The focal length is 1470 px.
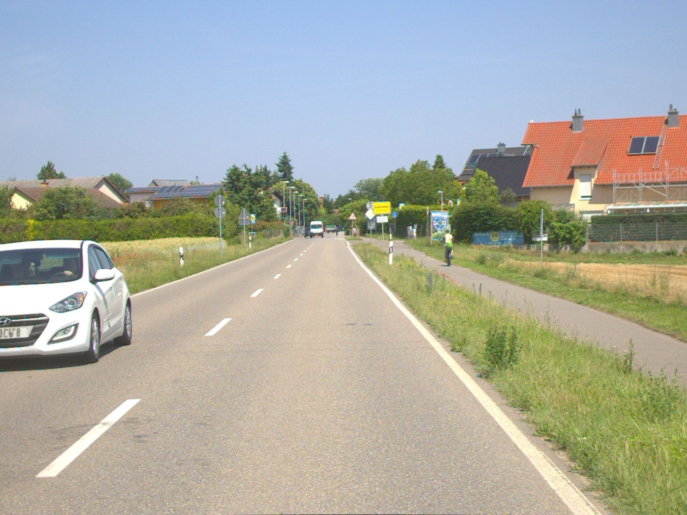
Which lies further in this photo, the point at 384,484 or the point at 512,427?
the point at 512,427

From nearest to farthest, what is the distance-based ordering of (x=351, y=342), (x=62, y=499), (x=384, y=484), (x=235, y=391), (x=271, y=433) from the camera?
(x=62, y=499) < (x=384, y=484) < (x=271, y=433) < (x=235, y=391) < (x=351, y=342)

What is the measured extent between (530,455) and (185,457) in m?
2.28

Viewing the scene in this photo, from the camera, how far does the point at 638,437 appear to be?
378 inches

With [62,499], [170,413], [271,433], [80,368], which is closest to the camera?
[62,499]

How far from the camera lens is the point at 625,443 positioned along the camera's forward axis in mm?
9134

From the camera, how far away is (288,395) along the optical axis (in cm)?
1336

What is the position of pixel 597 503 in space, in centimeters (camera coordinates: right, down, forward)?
(141, 135, 814)

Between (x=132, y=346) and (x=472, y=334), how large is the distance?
442cm

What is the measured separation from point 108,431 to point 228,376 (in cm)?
410

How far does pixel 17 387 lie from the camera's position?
14519 millimetres

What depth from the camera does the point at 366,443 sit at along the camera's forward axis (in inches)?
408

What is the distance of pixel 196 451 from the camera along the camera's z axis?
9.92 m

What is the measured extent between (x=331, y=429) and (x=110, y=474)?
236 centimetres

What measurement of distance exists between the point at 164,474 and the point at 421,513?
1.96 m

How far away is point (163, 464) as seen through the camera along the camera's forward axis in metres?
9.42

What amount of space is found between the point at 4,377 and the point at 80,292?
6.89 feet

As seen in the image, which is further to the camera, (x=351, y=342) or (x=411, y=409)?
(x=351, y=342)

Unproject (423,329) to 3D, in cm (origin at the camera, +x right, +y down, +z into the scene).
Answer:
(120, 107, 2210)

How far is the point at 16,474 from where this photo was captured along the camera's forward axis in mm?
9167

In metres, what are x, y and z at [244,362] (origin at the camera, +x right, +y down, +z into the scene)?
(-1.12, 1.18, 16.71)

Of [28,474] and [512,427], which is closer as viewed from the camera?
[28,474]

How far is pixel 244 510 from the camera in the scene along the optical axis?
25.9 feet
